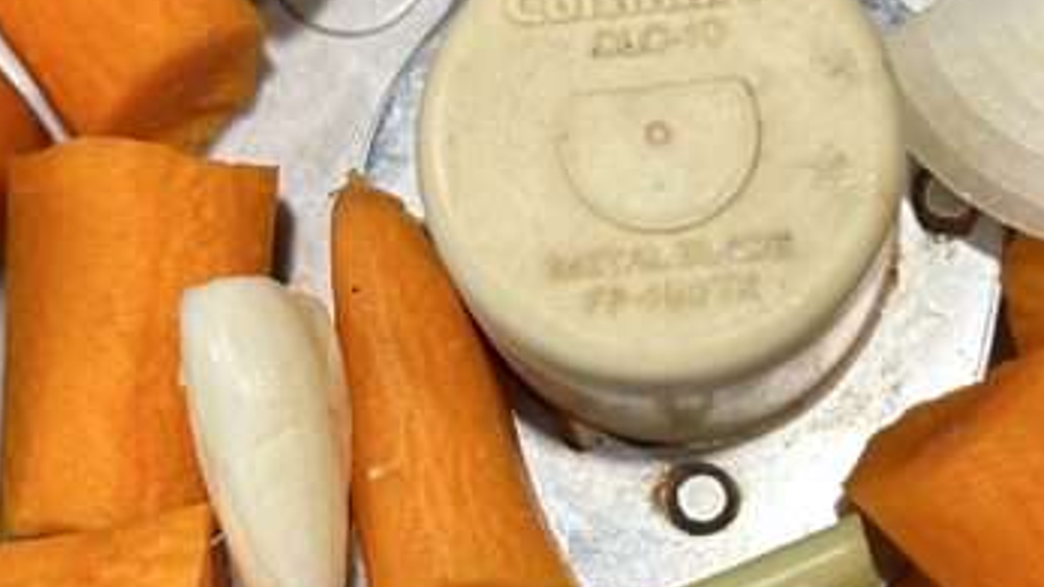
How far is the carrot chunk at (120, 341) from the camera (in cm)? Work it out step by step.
Endpoints: (132, 139), (132, 525)
Actual size ~ 3.6 cm
Size in the image = 525 - 139 = 386 px
Focal length ~ 2420 px
Depth = focal length * actual size / size in the image = 2420 * 3.6 / 386 = 22.6 cm
